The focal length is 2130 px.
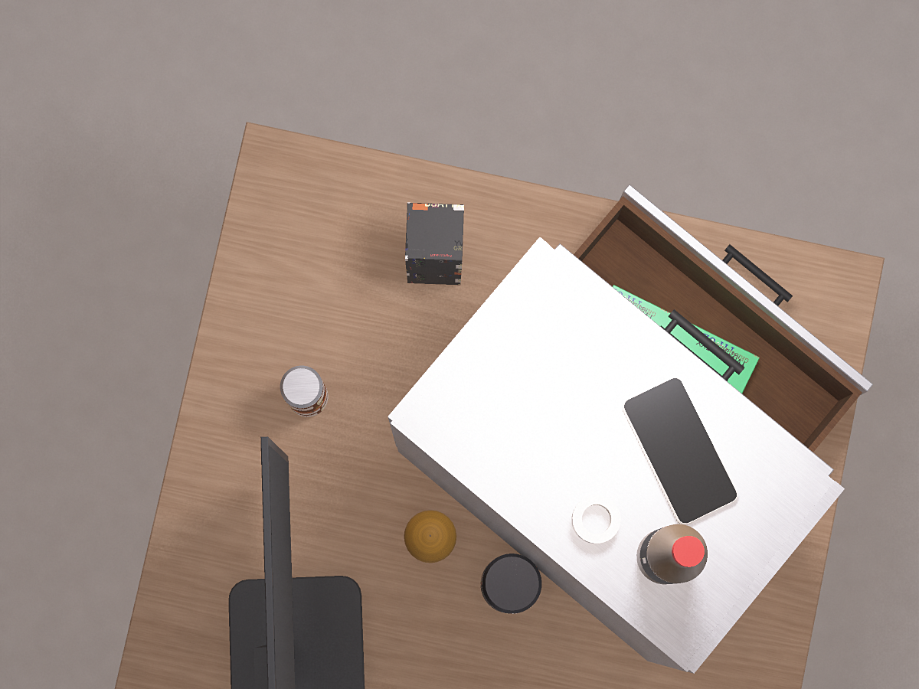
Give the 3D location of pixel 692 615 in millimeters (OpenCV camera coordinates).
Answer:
(251, 292, 2300)

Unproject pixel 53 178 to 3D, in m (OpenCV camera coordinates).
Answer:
(-0.711, -0.291, 3.743)

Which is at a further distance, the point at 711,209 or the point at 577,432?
the point at 711,209

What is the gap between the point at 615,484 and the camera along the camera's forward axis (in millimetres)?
2317

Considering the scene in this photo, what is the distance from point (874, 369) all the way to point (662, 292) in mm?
1055

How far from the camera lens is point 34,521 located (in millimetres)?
3670

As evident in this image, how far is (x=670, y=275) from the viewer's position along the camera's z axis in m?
2.774

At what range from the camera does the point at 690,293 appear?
277.2cm

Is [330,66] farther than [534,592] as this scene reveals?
Yes

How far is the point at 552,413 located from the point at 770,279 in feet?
1.661

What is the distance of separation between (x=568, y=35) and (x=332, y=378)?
1.225m

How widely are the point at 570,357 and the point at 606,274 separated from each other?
458mm

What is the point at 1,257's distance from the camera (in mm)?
3725

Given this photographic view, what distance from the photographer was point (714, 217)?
374.5cm

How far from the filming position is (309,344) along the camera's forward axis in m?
2.776

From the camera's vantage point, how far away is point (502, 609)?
2.629 m

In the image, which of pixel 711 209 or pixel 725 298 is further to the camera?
pixel 711 209

